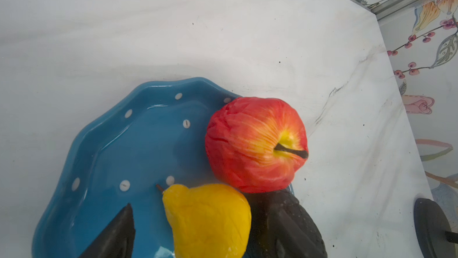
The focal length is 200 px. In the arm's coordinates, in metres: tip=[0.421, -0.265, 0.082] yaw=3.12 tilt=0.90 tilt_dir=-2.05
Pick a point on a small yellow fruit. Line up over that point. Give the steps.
Small yellow fruit: pixel (206, 232)
Where the gripper would land: (182, 209)
Offset right in the picture ~ 0.009 m
Offset up in the picture ~ -0.010 m
Picture right, in the arm's axes = (cos(yaw), sin(yaw)) = (cos(3.12), sin(3.12)) = (-1.000, 0.022)
Picture up, in the arm's axes = (-sin(yaw), cos(yaw)) = (-0.022, -1.000)
Move = offset right * picture right + offset up * picture up = 0.009 * (-1.000, 0.022) + (-0.010) * (-0.022, -1.000) = (-0.009, 0.010) m
New position = tip + move = (0.421, -0.265) + (-0.009, 0.010) = (0.412, -0.255) m
Length of the move = sqrt((-0.009)**2 + 0.010**2) = 0.013 m
Lined up to begin with (within 0.02 m)? 0.013 < 0.02, so yes
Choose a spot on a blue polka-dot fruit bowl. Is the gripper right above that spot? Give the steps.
Blue polka-dot fruit bowl: pixel (107, 153)
Where the gripper would land: (182, 209)
Offset right in the picture ~ -0.043 m
Offset up in the picture ~ 0.030 m
Picture right, in the arm's axes = (cos(yaw), sin(yaw)) = (cos(3.12), sin(3.12)) = (-1.000, 0.022)
Picture up, in the arm's axes = (-sin(yaw), cos(yaw)) = (-0.022, -1.000)
Move = offset right * picture right + offset up * picture up = -0.043 * (-1.000, 0.022) + 0.030 * (-0.022, -1.000) = (0.042, -0.031) m
New position = tip + move = (0.421, -0.265) + (0.042, -0.031) = (0.463, -0.296) m
Length of the move = sqrt(0.042**2 + (-0.031)**2) = 0.052 m
Lined up (within 0.02 m)? 0.052 >= 0.02, so no
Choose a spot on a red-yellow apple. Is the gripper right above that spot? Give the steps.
Red-yellow apple: pixel (252, 144)
Where the gripper would land: (182, 209)
Offset right in the picture ~ 0.031 m
Offset up in the picture ~ 0.034 m
Picture right, in the arm's axes = (cos(yaw), sin(yaw)) = (cos(3.12), sin(3.12)) = (-1.000, 0.022)
Picture up, in the arm's axes = (-sin(yaw), cos(yaw)) = (-0.022, -1.000)
Move = offset right * picture right + offset up * picture up = 0.031 * (-1.000, 0.022) + 0.034 * (-0.022, -1.000) = (-0.032, -0.033) m
New position = tip + move = (0.421, -0.265) + (-0.032, -0.033) = (0.389, -0.298) m
Length of the move = sqrt((-0.032)**2 + (-0.033)**2) = 0.046 m
Lined up (within 0.02 m)? 0.046 >= 0.02, so no
